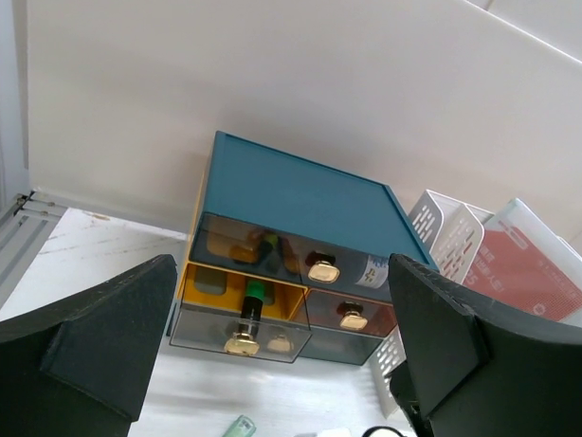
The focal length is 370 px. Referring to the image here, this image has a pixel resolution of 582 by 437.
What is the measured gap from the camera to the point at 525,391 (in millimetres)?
60

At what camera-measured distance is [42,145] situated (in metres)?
0.640

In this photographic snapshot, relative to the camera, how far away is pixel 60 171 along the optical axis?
669 millimetres

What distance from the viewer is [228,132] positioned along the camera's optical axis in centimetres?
65.8

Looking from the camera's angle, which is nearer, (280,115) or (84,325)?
(84,325)

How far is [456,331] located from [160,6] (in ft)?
1.990

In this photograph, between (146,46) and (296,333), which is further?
(146,46)

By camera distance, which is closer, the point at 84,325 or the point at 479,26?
the point at 84,325

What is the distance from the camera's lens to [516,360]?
6.2cm

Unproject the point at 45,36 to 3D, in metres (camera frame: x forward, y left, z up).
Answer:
(0.547, 0.363, 0.269)

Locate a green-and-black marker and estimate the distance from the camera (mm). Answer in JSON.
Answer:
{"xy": [251, 300], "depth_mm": 512}

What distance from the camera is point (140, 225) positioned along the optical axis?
700mm

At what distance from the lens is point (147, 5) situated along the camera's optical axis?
1.755ft

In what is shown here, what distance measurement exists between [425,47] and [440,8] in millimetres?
59

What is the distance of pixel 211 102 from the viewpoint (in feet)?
2.051

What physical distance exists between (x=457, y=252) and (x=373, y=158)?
0.754 feet

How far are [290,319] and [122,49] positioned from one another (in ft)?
1.567

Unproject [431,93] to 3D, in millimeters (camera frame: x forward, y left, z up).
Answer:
(650, -248, 221)
